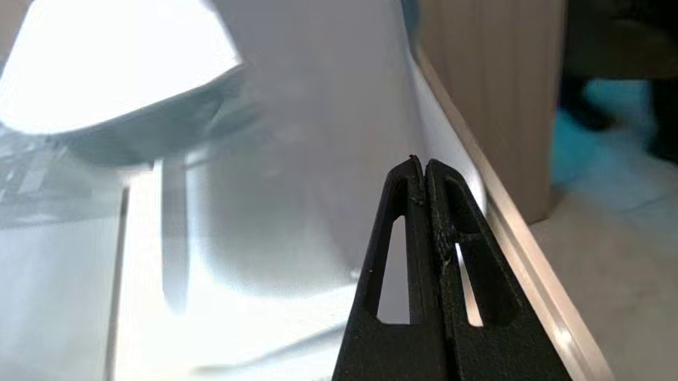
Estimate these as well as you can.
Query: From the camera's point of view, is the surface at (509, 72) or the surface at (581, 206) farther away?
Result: surface at (581, 206)
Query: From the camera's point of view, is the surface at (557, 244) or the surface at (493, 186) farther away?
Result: surface at (557, 244)
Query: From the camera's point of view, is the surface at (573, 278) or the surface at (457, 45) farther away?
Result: surface at (573, 278)
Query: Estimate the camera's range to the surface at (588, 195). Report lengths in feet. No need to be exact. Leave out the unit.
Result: 5
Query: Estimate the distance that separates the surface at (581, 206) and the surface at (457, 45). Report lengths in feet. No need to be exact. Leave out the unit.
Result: 3
